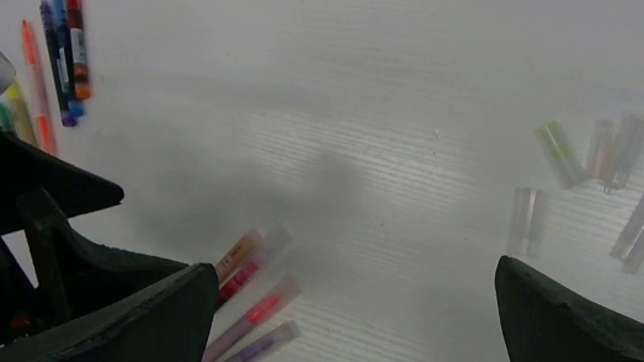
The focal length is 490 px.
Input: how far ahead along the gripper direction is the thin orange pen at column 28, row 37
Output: around 0.309 m
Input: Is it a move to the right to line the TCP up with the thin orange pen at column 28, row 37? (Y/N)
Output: N
